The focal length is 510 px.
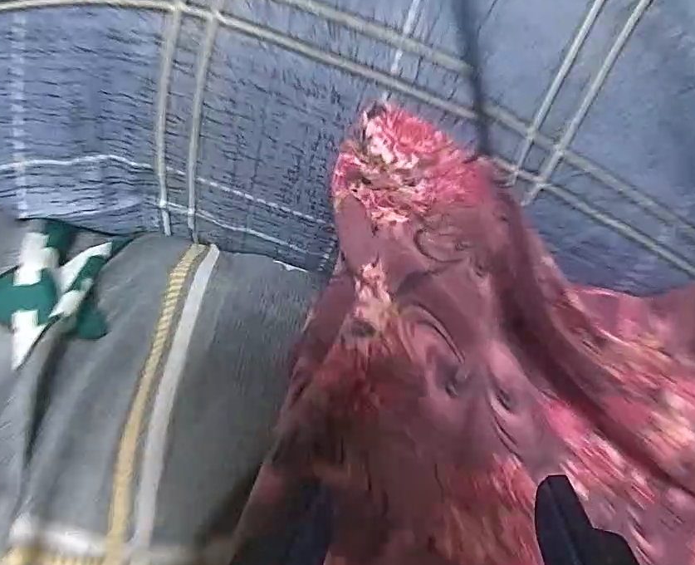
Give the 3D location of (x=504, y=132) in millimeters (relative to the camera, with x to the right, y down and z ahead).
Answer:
(61, -63, 195)

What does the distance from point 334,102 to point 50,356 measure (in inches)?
5.63

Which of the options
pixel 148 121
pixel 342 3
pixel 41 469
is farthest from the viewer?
pixel 148 121

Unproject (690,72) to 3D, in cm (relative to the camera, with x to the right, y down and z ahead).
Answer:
(13.6, -9.5, 16.6)

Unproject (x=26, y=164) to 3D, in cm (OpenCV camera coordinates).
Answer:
(-15.7, -6.2, 20.7)

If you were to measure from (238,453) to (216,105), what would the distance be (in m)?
0.135

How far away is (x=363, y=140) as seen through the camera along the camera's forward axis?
19.8cm

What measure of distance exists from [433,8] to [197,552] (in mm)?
203

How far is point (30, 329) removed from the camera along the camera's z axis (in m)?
0.171

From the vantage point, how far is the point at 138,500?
0.144 meters

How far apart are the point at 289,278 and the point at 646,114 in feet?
0.548

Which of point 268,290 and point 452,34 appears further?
point 268,290

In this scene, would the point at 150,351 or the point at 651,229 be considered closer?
the point at 150,351

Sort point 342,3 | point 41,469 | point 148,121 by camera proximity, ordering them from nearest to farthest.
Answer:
point 41,469 < point 342,3 < point 148,121

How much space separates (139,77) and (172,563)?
181 millimetres

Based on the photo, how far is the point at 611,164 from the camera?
19.6cm

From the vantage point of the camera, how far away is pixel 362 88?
19.1 centimetres

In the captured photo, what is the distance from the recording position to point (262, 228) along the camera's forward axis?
0.756 feet

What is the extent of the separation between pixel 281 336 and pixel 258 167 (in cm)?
7.3

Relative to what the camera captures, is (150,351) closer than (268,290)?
Yes

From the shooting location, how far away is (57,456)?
0.144m

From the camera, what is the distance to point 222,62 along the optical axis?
7.38 inches

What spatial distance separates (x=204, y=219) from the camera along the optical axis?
0.746 feet
